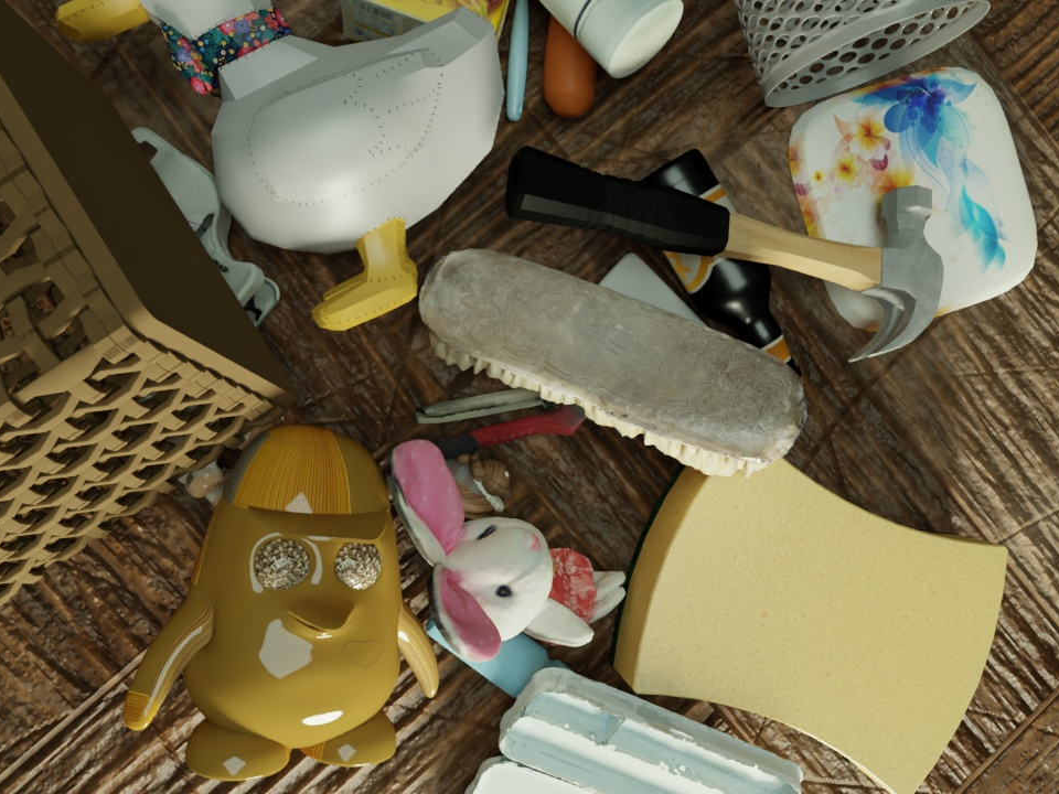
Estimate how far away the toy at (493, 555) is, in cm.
66.6
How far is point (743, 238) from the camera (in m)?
0.666
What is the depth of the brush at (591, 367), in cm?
68.0
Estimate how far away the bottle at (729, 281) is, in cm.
73.5
